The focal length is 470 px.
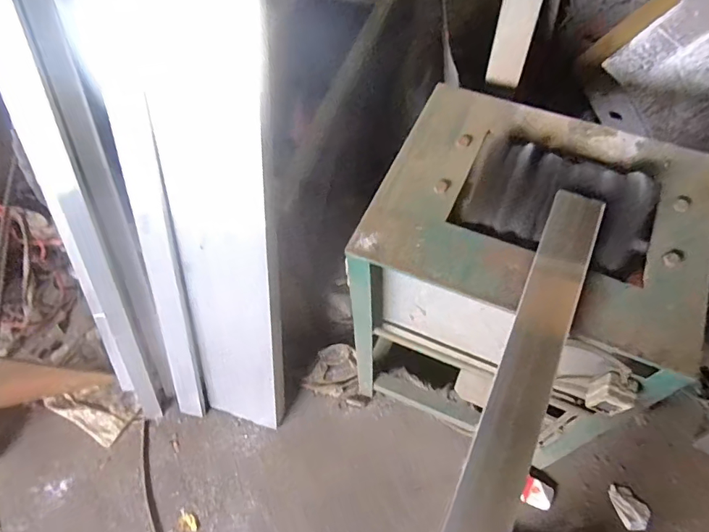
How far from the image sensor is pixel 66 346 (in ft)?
5.222

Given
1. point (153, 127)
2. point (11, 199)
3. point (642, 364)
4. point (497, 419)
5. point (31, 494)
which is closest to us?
point (497, 419)

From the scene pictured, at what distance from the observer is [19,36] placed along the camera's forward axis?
3.022 ft

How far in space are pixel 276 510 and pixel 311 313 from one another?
22.67 inches

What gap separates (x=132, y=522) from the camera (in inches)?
50.38

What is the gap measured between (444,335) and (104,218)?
83.7 cm

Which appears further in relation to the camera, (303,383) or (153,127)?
(303,383)

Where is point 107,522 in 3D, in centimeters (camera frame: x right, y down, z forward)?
(-69.2, 72.1, 128.1)

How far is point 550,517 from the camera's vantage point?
1.245 meters

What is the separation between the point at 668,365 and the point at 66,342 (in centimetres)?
172.5

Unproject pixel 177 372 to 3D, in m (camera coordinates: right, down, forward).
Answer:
(-0.515, 0.314, 1.360)

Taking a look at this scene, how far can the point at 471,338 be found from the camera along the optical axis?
1.001 metres

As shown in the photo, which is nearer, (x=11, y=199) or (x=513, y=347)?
(x=513, y=347)

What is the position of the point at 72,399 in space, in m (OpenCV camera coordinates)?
(-0.888, 0.424, 1.470)

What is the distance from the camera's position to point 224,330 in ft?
4.135

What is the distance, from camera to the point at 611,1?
6.253 feet

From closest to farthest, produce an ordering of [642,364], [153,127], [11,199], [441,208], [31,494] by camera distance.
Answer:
[642,364] → [441,208] → [153,127] → [31,494] → [11,199]

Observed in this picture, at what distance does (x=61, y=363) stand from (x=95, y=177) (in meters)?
0.789

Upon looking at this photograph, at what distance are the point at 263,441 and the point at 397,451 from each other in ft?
1.319

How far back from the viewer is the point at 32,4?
91.1 cm

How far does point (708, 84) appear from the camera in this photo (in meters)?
1.480

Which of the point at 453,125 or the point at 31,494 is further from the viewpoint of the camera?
the point at 31,494

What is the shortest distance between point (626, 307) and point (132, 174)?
3.312 feet
